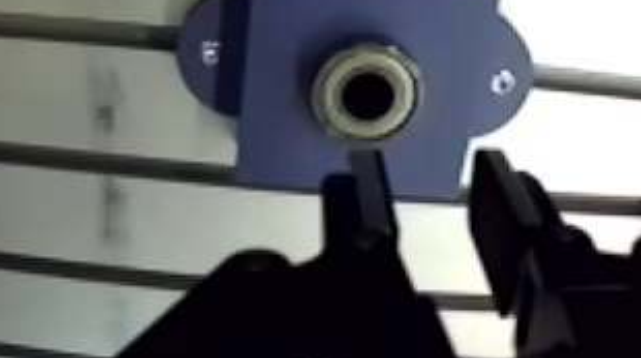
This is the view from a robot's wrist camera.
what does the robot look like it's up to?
probably handling the blue part or its ring
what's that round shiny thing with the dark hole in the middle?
it's a metal ring that looks like a bearing or bushing.
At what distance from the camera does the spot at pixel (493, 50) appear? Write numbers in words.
Twenty-six centimetres.
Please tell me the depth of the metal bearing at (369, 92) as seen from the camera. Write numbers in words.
Twenty-four centimetres.
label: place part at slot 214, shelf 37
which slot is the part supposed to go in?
it should go in slot 214.
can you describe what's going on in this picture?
a dark two-fingered gripper is reaching in from the bottom of the view. just past it is a flat blue piece with rounded tabs on its sides and a metal ring sitting on it. dark bars run across a pale background behind everything.
